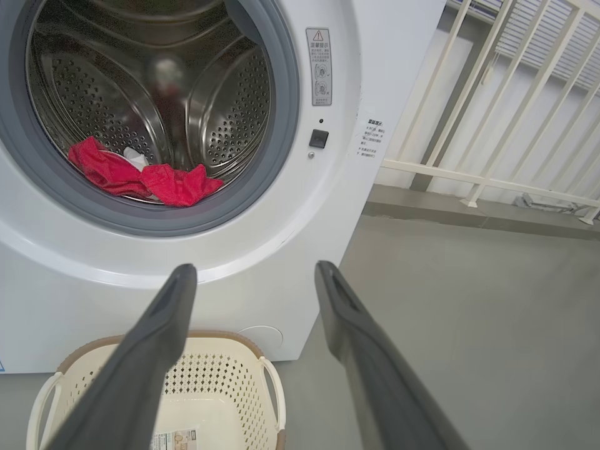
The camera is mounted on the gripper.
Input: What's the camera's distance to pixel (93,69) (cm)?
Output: Approximately 50.2 cm
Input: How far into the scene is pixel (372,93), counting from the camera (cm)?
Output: Approximately 35.6 cm
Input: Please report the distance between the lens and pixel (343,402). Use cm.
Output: Approximately 57.3 cm
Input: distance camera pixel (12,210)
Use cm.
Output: Approximately 30.4 cm
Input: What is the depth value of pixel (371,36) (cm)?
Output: Approximately 32.2 cm
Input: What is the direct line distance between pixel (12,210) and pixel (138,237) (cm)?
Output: Approximately 14.1 cm
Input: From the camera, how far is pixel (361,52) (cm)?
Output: Approximately 32.7 cm
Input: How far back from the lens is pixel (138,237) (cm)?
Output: Approximately 37.8 cm
